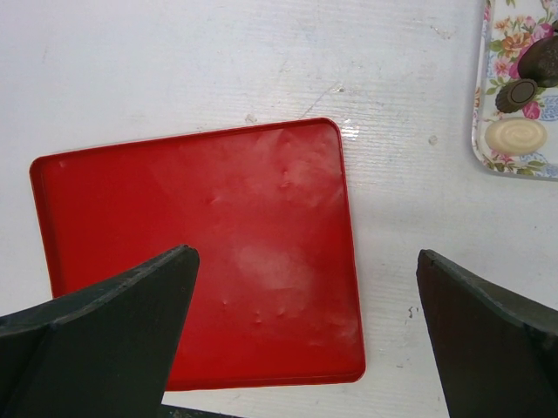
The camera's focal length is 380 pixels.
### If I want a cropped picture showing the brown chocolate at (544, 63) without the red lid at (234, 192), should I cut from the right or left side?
Left

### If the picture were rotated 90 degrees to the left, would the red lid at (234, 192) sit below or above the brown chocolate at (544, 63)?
Below

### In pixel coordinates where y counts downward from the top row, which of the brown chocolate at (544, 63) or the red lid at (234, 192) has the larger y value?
The red lid

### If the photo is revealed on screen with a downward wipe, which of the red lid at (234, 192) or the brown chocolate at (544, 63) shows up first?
The brown chocolate

